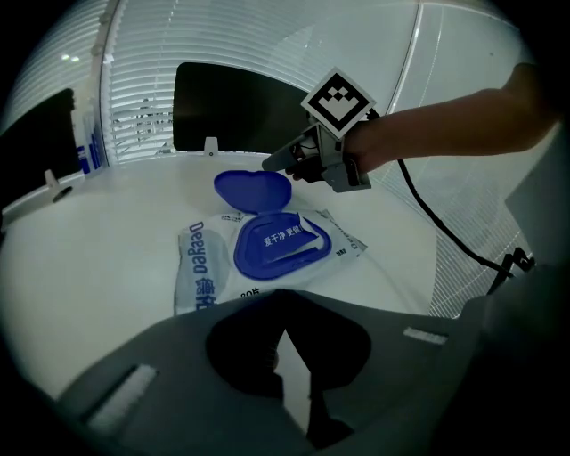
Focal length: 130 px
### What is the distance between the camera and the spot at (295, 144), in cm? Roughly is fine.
Around 17cm

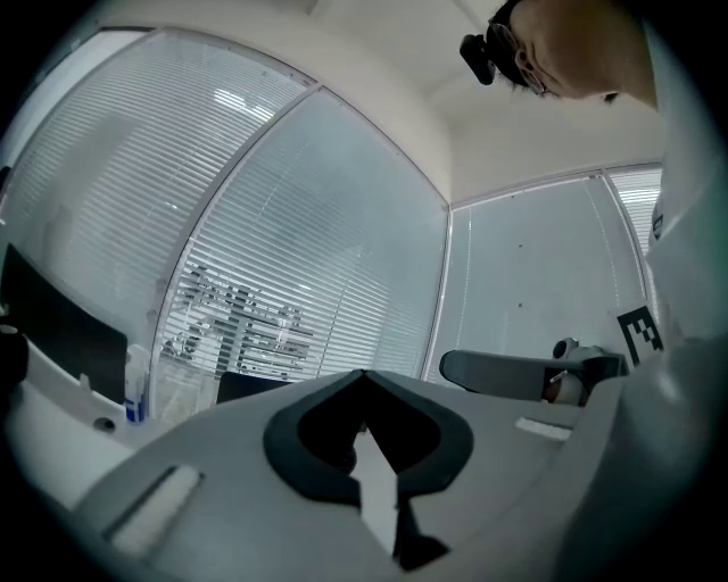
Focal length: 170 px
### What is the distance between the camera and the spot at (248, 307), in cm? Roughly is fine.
Around 45cm

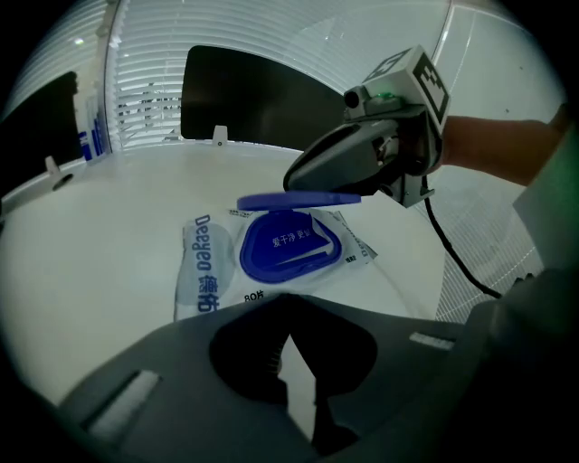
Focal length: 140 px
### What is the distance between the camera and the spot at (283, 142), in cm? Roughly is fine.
Around 39cm

